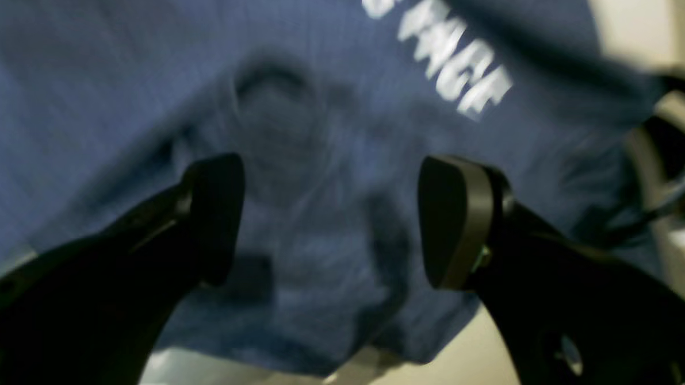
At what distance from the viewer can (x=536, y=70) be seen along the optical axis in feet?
0.613

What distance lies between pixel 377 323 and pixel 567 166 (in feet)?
0.469

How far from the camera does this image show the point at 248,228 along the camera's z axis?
0.154m

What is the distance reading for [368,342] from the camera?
0.163 metres

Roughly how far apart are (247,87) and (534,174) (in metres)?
0.161

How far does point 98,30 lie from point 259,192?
10.3 cm

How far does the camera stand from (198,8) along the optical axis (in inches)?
5.86

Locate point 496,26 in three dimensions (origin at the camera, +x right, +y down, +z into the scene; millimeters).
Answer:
(88, -96, 178)

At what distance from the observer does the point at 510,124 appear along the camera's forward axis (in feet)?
0.589

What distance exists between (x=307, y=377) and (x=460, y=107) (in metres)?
0.166

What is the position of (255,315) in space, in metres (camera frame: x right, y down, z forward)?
(-0.042, 0.059, 0.150)

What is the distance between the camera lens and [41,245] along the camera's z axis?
0.446ft

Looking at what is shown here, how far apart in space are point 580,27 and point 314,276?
214 mm

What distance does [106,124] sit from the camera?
0.458 ft

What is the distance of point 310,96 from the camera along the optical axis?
0.505 ft

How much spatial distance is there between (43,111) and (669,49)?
36.9 centimetres

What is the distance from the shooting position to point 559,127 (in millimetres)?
191

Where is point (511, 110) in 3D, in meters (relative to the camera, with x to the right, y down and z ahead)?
(0.099, -0.049, 0.183)

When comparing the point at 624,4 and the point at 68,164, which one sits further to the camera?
the point at 624,4
